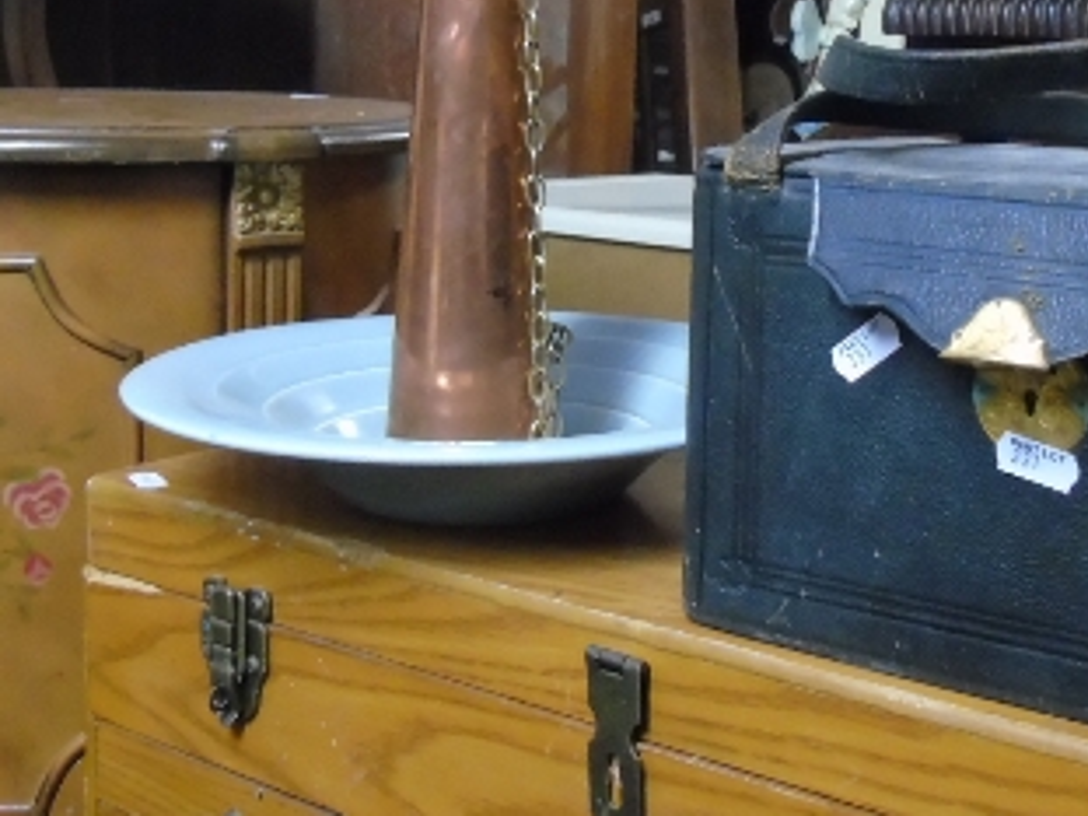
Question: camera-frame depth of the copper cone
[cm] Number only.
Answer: 98.8

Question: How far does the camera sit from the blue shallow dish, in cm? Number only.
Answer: 98.4

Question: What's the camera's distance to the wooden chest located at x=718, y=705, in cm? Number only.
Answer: 91.0

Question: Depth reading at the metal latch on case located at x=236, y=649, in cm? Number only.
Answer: 102.8

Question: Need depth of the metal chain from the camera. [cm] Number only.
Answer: 101.5

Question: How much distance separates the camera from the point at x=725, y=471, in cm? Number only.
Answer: 91.4

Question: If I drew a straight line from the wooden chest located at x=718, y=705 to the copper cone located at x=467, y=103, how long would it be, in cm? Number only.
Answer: 25.7

